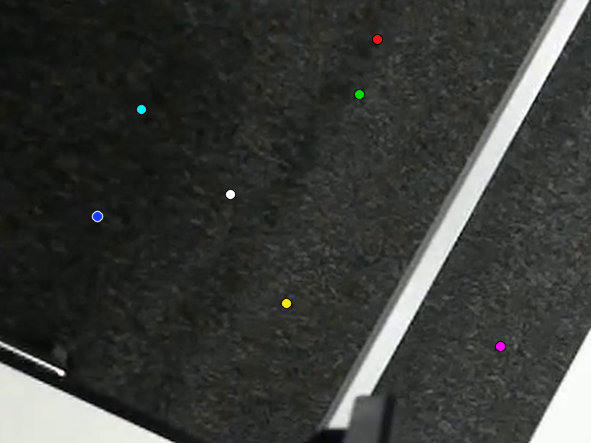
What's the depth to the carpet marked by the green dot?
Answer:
Roughly 1.129 metres
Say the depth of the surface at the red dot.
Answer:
Roughly 1.131 metres
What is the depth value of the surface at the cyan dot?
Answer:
Roughly 1.074 metres
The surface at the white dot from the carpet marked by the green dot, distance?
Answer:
Roughly 0.175 metres
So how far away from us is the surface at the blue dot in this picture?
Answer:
Roughly 1.073 metres
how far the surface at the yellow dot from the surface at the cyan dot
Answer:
Roughly 0.246 metres
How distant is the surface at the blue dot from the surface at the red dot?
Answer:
Roughly 0.345 metres
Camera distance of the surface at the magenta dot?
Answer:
Roughly 1.184 metres
